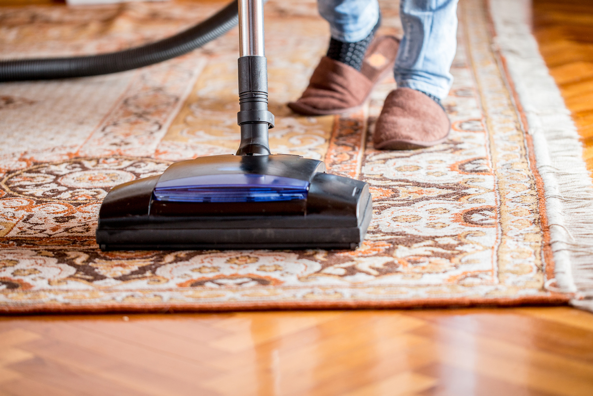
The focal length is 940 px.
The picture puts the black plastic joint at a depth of 116cm.
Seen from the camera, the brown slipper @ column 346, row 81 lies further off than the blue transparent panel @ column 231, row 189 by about 51cm.
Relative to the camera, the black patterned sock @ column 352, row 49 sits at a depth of 156cm.
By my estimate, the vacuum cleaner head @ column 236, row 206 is 103cm from the camera.
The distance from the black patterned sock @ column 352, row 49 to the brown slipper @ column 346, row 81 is 6cm.
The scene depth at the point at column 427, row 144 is 136cm.
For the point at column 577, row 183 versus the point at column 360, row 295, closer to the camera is the point at column 360, row 295.
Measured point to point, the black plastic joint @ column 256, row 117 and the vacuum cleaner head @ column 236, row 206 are 17cm apart.
